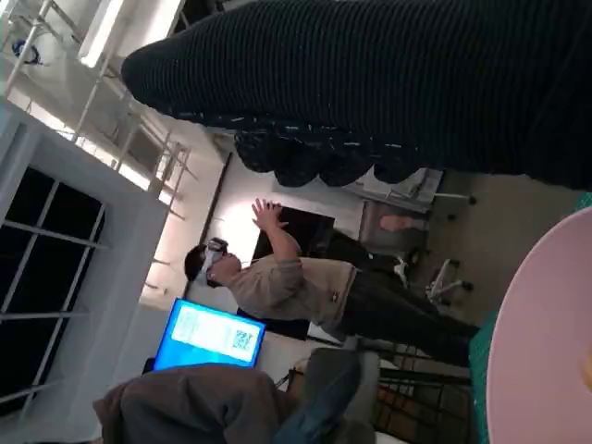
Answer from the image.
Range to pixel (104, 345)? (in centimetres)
Depth: 324.5 centimetres.
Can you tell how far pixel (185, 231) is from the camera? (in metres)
Its depth is about 4.321 metres.
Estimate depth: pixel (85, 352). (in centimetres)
Approximately 317.0 centimetres.
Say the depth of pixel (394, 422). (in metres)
Maybe 2.496 metres.
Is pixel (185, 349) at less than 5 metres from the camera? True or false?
true
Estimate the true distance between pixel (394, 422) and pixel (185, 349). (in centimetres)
About 163.4 centimetres, straight-line.
